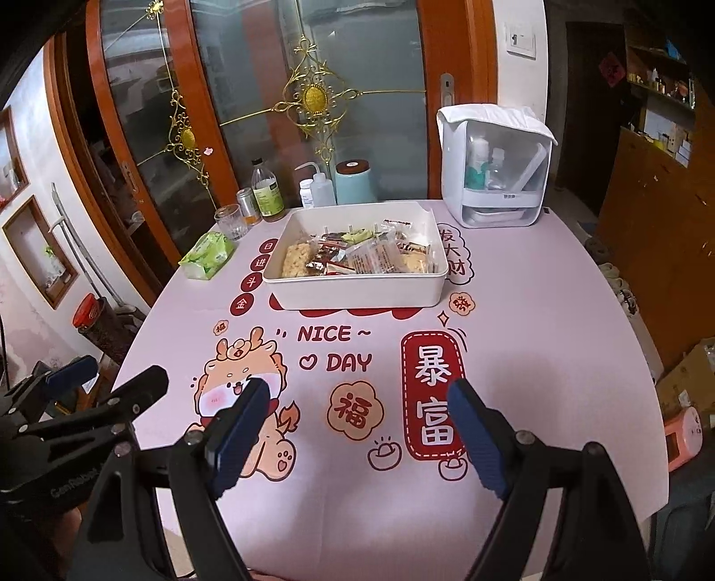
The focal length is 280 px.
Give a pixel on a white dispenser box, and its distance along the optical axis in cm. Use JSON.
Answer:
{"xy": [496, 170], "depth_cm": 51.3}

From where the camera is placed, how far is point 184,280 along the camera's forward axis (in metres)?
0.637

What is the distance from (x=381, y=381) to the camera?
39.6cm

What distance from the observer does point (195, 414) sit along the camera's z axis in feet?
1.250

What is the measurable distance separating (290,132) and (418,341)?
2.175ft

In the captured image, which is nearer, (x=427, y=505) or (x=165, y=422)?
(x=427, y=505)

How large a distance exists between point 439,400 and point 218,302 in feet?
1.623

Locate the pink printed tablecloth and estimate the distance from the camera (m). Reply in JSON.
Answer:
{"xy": [536, 340], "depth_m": 0.399}

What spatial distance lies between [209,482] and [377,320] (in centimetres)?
41.8

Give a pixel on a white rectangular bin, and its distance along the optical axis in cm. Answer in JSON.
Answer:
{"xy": [353, 292], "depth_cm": 45.6}

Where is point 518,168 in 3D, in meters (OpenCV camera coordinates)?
(0.374, -0.325, 0.498)

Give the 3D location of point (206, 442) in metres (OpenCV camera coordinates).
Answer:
(-0.051, 0.046, 0.074)

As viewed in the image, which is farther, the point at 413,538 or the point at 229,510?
the point at 229,510

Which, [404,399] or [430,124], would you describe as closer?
[404,399]

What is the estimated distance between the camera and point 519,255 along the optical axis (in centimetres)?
54.6

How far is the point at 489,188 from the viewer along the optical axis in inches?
21.45

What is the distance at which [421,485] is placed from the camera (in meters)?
0.287

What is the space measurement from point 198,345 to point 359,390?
1.117 ft

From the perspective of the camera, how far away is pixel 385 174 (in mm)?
744

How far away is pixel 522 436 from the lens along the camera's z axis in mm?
75

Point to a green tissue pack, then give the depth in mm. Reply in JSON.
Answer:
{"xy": [208, 254], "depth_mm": 628}
